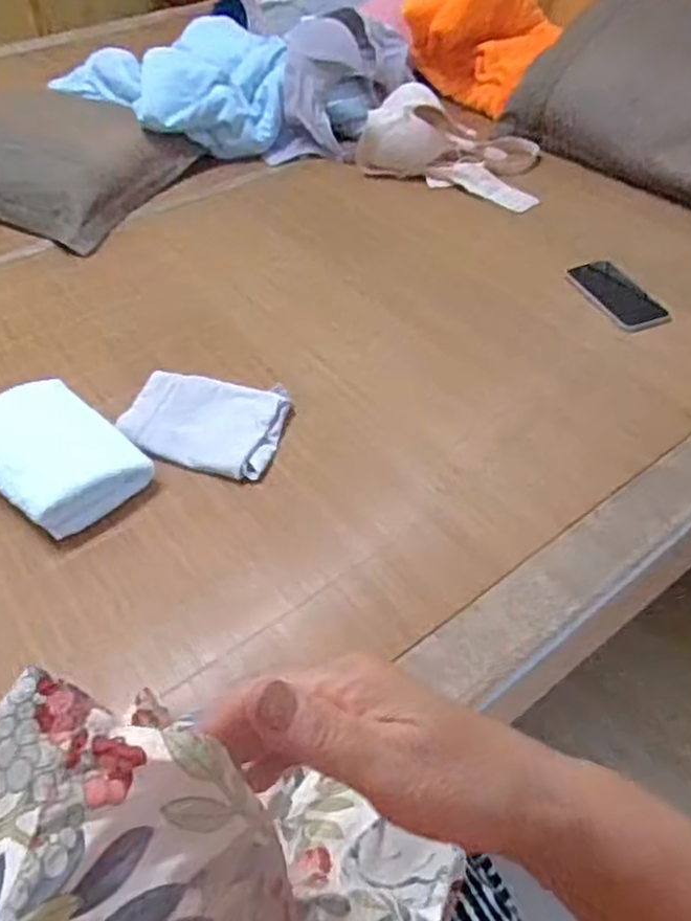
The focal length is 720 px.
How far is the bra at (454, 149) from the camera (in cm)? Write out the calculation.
Edge pixels: (366, 120), (535, 164)
Physical span: about 29.1 cm
Span in pixels = sqrt((535 - 366)^2 + (164 - 120)^2) = 175 px
Distance = focal length * physical span / span in pixels = 720 * 29.1 / 175 = 119.7 cm
